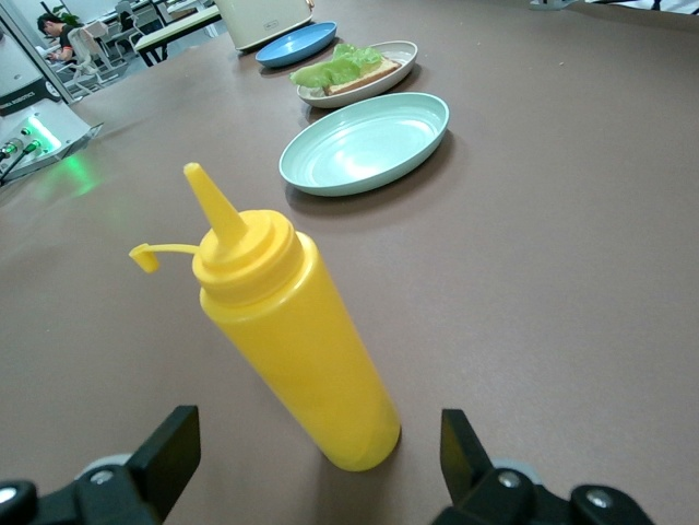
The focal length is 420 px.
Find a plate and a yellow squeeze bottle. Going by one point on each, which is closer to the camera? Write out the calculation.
Plate: pixel (369, 142), depth ~ 49.6 cm
Yellow squeeze bottle: pixel (270, 294), depth ~ 13.8 cm
Compare the depths: 13.8 < 49.6
Closer to the camera: yellow squeeze bottle
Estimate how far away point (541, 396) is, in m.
0.224
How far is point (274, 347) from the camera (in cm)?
14.7
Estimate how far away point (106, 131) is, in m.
1.015
